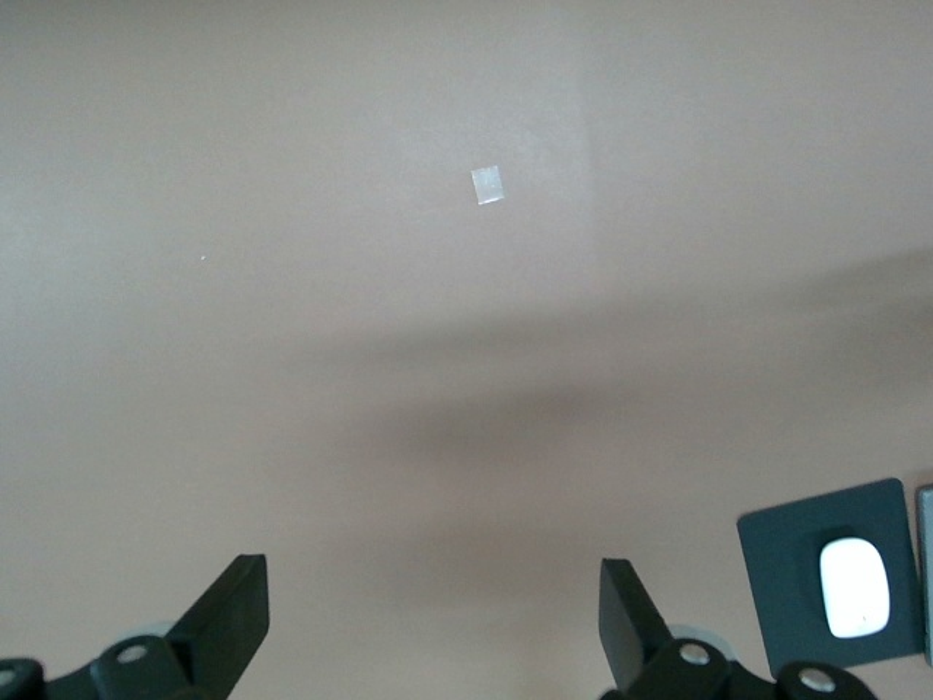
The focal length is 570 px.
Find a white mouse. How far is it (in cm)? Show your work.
Location: (855, 588)
Edge pixels: (823, 592), (886, 581)
Size in pixels = sqrt((886 - 823)**2 + (592 - 581)**2) = 64 px
Physical size ~ 6.0 cm
Depth = focal length * physical size / size in pixels = 570 * 6.0 / 64 = 53.4 cm
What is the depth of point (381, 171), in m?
0.512
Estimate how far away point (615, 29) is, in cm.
47.5
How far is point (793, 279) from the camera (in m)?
0.513
